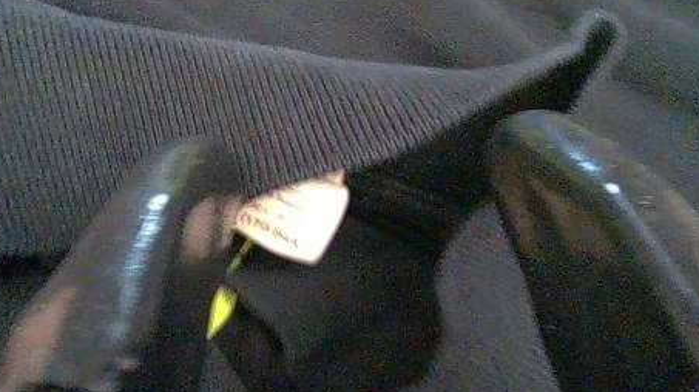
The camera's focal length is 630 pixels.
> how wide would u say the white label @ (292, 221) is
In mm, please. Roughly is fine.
13mm
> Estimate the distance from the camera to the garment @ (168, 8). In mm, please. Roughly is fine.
138mm
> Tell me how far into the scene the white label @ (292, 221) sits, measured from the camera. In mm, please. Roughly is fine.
108mm
